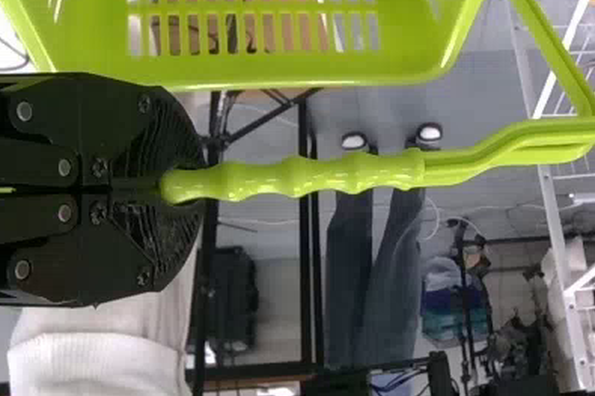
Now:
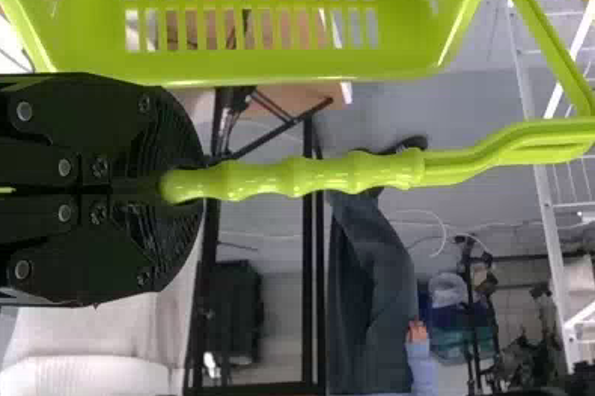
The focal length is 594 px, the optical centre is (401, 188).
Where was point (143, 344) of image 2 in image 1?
[153, 325]
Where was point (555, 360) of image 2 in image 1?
[546, 340]
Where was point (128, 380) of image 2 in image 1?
[140, 359]
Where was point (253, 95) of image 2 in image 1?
hidden
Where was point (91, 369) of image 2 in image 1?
[97, 347]
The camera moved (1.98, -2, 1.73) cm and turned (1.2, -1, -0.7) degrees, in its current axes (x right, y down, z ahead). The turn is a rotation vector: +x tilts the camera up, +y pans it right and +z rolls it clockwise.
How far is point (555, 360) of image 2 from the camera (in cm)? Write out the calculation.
In image 1: (546, 340)
Lens distortion: small
With the camera's turn undone = (546, 340) rotated by (-1.2, 1, 0.7) degrees = (556, 356)
Parallax in y = 356 - 360 = -4 px, too small to triangulate
Estimated depth ~ 335.1 cm
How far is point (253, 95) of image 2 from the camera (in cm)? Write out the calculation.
In image 1: hidden, so can't triangulate
Estimated depth ~ 156.7 cm
